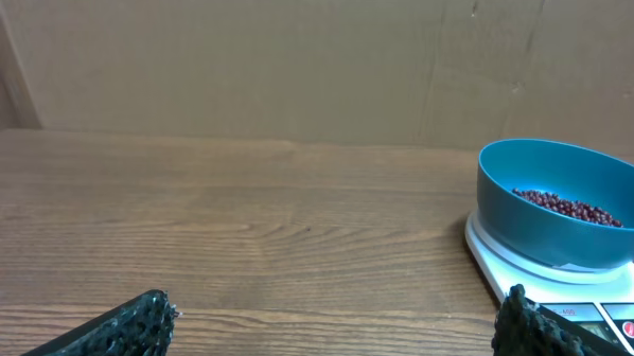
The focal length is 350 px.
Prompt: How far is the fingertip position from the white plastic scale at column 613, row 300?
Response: It measures 0.319 m.

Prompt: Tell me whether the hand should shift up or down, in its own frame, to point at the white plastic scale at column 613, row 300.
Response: It's down.

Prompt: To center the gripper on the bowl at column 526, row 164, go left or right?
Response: Right, no doubt.

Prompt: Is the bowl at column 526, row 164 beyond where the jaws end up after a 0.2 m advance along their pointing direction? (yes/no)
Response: yes

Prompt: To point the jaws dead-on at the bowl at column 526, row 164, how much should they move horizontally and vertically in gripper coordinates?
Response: Shift 0.215 m right and 0.078 m down.

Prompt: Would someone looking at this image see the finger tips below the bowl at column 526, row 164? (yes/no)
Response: Yes.

